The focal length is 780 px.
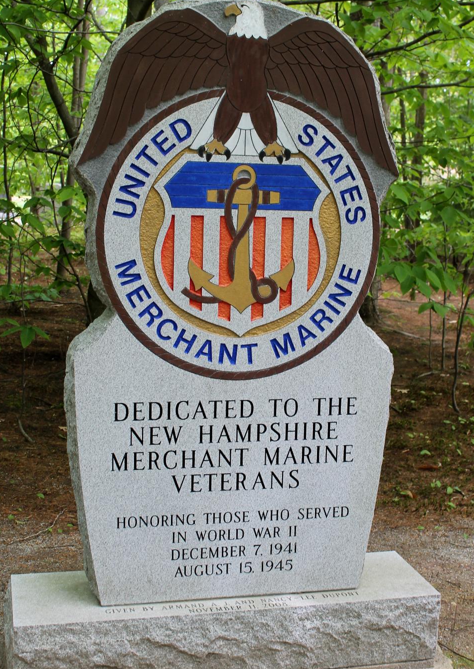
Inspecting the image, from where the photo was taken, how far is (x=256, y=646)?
11.4 feet

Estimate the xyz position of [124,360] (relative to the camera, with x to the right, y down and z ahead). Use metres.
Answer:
(-0.48, 0.11, 3.31)

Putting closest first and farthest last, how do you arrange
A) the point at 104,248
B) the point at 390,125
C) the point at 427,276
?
the point at 104,248
the point at 427,276
the point at 390,125

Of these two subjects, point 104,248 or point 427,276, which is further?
point 427,276

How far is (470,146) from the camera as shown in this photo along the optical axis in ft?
42.5

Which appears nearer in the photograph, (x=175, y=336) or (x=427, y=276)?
(x=175, y=336)

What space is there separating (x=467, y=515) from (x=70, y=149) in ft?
14.6

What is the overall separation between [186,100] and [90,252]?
0.75 m

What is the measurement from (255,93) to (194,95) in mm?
264

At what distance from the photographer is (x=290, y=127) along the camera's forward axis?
3.40m

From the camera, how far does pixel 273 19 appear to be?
3.32 meters

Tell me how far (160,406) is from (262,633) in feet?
3.64

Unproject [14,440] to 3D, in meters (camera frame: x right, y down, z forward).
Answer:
(-1.83, 0.88, 6.46)

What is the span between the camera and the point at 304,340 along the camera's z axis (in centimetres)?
349

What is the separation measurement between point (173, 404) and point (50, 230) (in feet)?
40.6

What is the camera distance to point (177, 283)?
3330mm

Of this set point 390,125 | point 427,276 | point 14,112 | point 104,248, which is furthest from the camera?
point 390,125

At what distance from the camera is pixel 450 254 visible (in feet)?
27.7

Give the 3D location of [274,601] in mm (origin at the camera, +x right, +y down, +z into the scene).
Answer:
(170, 1210, 3537)

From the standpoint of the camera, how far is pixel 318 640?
352 centimetres

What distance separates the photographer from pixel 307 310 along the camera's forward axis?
3.49 metres

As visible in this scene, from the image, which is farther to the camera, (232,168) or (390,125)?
(390,125)

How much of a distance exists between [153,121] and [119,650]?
2226 millimetres
